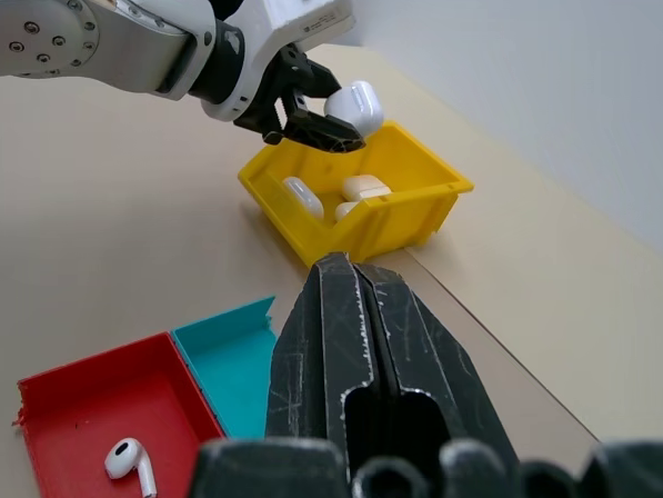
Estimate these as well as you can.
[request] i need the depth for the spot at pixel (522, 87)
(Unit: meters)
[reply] Looks like 0.672 m.
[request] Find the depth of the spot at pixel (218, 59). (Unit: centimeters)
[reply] Close to 25.9 cm.
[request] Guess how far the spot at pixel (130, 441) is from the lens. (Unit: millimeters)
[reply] That's 207 mm.
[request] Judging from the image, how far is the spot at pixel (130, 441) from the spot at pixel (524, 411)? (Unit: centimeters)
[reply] Looks like 26.1 cm.
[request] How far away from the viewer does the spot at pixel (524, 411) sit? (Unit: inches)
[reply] It's 12.5 in away.
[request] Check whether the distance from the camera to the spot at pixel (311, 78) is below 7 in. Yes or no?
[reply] No.
